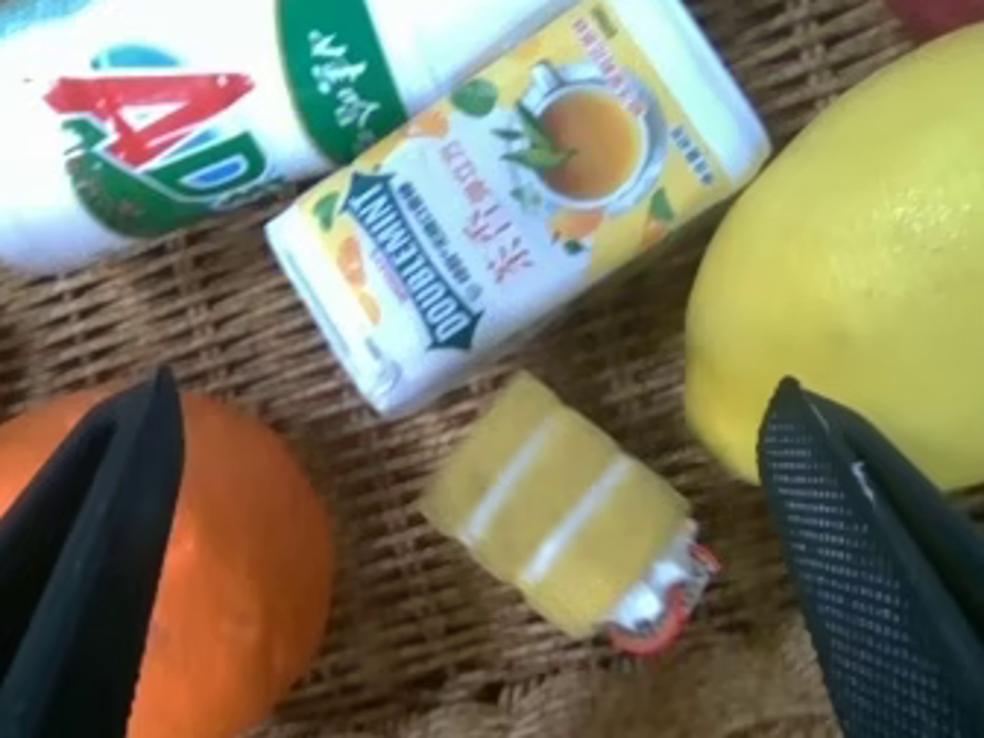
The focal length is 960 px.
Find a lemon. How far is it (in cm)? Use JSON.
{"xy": [962, 232], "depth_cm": 12.9}
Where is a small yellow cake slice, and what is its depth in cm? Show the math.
Location: (566, 511)
Edge pixels: (462, 436), (687, 615)
Size in the image = √((687 - 462)² + (615 - 436)²) = 288 px
Real size ≈ 4.3 cm
Depth = focal length × real size / size in the image = 960 × 4.3 / 288 = 14.3 cm
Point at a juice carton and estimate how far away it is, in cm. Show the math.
Location: (525, 200)
Edge pixels: (320, 330), (715, 57)
Size in the image = √((715 - 320)² + (330 - 57)²) = 480 px
Real size ≈ 8.0 cm
Depth = focal length × real size / size in the image = 960 × 8.0 / 480 = 16.0 cm
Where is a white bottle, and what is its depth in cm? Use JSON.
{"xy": [229, 86], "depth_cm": 16.7}
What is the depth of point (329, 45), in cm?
16.3
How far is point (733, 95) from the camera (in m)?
0.156
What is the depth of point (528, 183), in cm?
16.0
